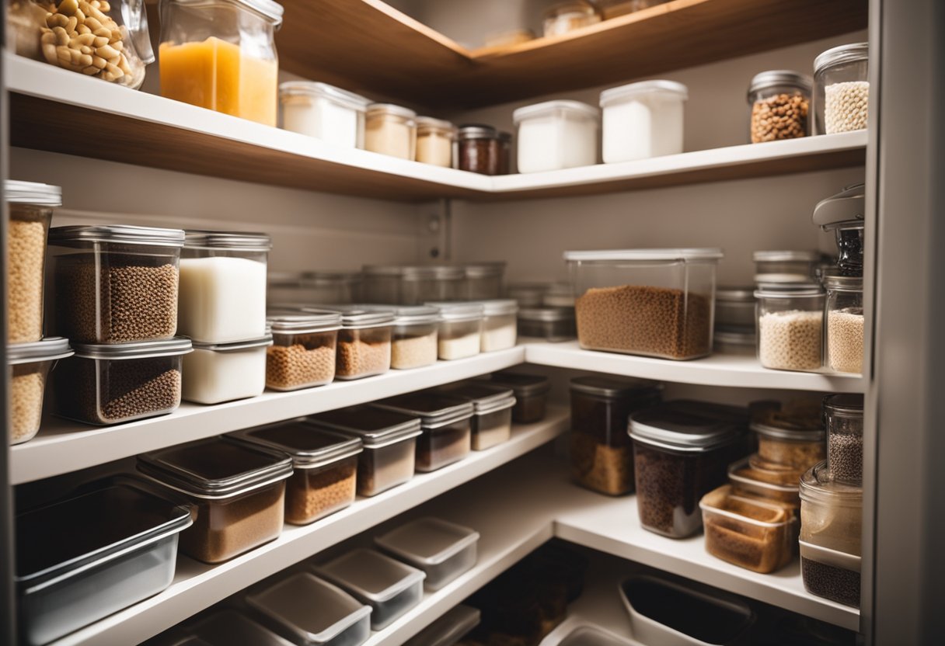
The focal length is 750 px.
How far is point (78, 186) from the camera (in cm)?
100.8
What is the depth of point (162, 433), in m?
0.81
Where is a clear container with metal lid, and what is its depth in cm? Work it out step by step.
Position in the image: (223, 494)
Edge pixels: (142, 454), (281, 528)
Size in pixels = √((281 − 142)² + (528 − 454)²) = 157 px
True size ≈ 19.2 cm
Depth = focal length × true size / size in pixels = 750 × 19.2 / 157 = 91.7 cm
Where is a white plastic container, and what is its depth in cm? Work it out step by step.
Position in the image: (643, 120)
Edge pixels: (603, 148), (686, 90)
Size in pixels = √((686 − 603)² + (148 − 90)²) = 101 px
True size ≈ 16.2 cm
Depth = focal length × true size / size in pixels = 750 × 16.2 / 101 = 120.3 cm
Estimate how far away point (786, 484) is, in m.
1.12
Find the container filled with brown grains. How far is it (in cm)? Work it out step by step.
Position in the image: (120, 380)
Edge pixels: (54, 397), (179, 367)
Size in pixels = √((179 − 54)² + (397 − 367)²) = 129 px
True size ≈ 13.8 cm
Depth = focal length × true size / size in pixels = 750 × 13.8 / 129 = 80.2 cm
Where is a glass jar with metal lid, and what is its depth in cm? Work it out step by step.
Position in the image: (842, 88)
Edge pixels: (837, 131), (847, 44)
Size in pixels = √((847 − 837)² + (131 − 44)²) = 88 px
True size ≈ 11.7 cm
Depth = focal length × true size / size in pixels = 750 × 11.7 / 88 = 99.7 cm
